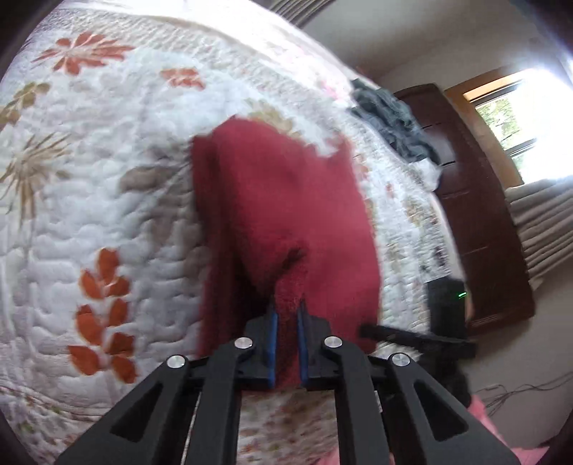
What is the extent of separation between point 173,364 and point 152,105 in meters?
0.263

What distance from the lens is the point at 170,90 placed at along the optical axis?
0.206m

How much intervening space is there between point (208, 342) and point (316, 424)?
0.187m

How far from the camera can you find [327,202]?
0.231 m

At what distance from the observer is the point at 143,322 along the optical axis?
131mm

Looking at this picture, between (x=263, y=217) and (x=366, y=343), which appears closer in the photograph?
(x=263, y=217)

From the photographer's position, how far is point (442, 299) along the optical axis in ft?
0.762

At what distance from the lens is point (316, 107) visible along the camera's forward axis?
0.472 meters

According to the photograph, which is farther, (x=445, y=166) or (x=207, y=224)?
(x=445, y=166)

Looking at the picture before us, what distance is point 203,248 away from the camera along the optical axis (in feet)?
0.610

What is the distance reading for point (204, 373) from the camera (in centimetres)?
6.4

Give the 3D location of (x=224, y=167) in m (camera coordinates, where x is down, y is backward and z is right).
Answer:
(-0.056, -0.151, -0.046)

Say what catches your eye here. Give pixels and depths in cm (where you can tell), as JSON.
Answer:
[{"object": "dark wooden dresser", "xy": [476, 215]}, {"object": "dark red garment", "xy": [287, 200], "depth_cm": 17.9}, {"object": "bright window", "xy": [512, 118]}]

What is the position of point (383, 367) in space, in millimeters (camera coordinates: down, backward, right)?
(47, -68, 36)

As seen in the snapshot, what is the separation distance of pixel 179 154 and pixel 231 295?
155mm

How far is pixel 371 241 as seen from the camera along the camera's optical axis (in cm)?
27.9

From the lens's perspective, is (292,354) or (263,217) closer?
(292,354)

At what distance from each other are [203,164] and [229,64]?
0.315 metres
